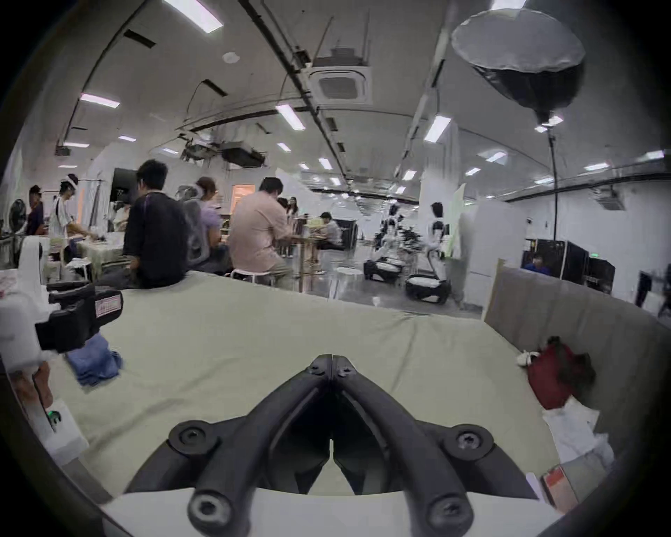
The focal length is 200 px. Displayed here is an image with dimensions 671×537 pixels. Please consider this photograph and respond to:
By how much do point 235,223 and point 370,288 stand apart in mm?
2426

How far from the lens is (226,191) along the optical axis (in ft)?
22.115

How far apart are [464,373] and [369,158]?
8.580 meters

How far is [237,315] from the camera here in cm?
71.7

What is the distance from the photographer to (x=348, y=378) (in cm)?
8.4

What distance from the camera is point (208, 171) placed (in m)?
6.065

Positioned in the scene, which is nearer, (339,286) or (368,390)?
(368,390)

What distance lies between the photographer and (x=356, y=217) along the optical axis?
797.1 cm

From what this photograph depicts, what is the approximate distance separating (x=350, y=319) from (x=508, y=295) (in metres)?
0.815

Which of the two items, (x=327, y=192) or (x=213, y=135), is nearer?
(x=213, y=135)

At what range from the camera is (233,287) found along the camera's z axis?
40.46 inches

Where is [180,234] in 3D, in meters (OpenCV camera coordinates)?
(-0.896, -0.197, 0.917)

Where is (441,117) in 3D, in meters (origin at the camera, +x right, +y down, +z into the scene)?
(2.009, -2.863, 2.689)

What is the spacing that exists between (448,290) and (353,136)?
650.1 centimetres

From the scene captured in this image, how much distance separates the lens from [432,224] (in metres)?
2.672

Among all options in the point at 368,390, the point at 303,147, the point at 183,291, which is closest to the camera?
the point at 368,390

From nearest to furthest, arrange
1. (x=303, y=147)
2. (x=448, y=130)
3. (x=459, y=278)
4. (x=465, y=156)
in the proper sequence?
(x=459, y=278)
(x=448, y=130)
(x=465, y=156)
(x=303, y=147)

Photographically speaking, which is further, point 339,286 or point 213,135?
point 213,135

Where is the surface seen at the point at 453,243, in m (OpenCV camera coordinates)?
(2.137, -0.458, 3.182)

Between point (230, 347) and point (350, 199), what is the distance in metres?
8.125

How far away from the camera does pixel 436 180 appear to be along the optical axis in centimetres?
511.1

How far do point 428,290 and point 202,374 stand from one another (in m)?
2.871

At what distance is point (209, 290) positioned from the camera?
91.1cm
